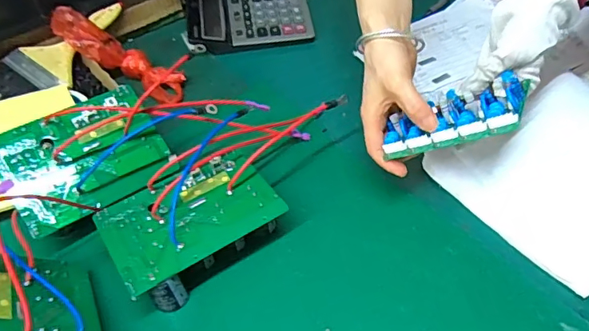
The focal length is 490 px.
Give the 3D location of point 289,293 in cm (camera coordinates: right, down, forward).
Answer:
(-0.4, 12.2, 45.9)

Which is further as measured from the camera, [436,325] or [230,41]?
[230,41]

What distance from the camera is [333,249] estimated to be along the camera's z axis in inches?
19.31

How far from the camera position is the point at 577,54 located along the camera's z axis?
67.4 cm

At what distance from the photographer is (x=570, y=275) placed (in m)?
0.440

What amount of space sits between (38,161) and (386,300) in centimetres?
37.0

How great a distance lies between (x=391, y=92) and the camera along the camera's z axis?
44.5 cm

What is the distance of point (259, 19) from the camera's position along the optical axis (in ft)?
2.532

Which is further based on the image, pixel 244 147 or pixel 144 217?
pixel 244 147

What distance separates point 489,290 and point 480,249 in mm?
46

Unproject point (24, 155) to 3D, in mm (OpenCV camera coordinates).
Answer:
(-269, -9, 497)

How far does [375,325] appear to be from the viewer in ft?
1.417

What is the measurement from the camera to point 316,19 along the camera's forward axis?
798 mm

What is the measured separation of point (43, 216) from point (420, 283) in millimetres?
373

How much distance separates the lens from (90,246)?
0.508 metres

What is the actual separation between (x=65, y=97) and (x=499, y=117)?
502 mm

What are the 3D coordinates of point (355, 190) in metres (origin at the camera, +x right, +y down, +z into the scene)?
(0.067, 0.028, 0.538)

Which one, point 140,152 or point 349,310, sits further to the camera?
point 140,152

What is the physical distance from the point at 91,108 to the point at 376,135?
301 millimetres

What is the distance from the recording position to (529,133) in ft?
1.677

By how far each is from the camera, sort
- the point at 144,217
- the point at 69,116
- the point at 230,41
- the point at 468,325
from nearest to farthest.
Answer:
the point at 468,325 → the point at 144,217 → the point at 69,116 → the point at 230,41

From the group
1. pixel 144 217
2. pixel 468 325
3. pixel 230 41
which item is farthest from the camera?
pixel 230 41

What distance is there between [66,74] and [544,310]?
64.6cm
